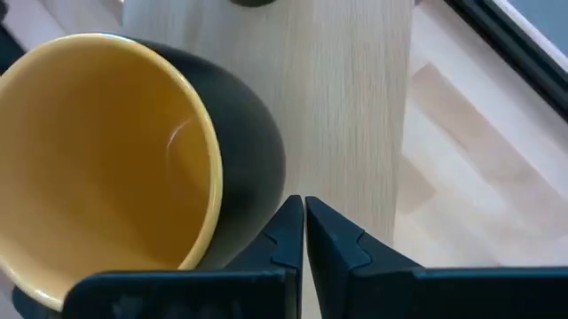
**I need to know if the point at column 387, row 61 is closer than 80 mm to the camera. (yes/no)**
no

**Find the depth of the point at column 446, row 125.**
30.7 cm

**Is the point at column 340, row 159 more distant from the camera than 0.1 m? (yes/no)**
yes

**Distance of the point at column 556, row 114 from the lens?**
29.1 cm

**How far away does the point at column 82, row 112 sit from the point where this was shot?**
11.8 cm

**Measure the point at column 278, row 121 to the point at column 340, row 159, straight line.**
4.6 cm

